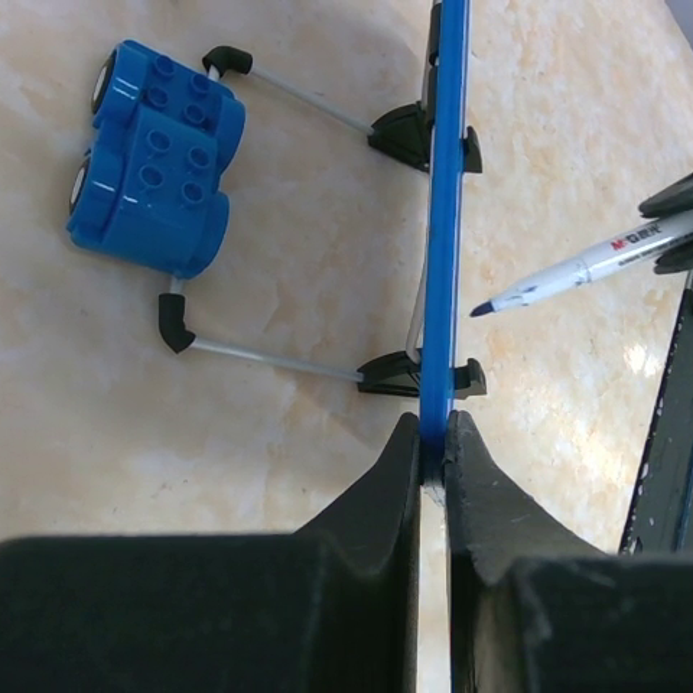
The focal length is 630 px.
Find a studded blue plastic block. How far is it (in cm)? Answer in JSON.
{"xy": [152, 208], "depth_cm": 23.5}
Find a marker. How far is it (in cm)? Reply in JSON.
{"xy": [635, 246], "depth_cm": 17.9}
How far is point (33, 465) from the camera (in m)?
0.23
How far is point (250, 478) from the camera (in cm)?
28.3
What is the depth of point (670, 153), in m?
0.65
